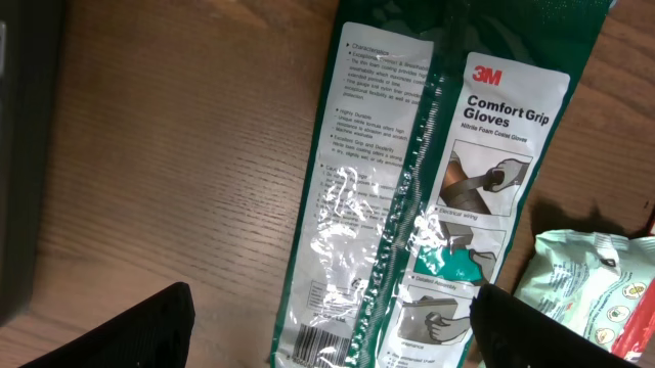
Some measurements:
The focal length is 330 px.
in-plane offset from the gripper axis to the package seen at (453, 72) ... 6.7 cm right / 4.8 cm up
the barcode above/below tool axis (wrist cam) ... 13.0 cm down
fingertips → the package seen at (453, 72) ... 14.1 cm
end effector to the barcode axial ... 8.5 cm
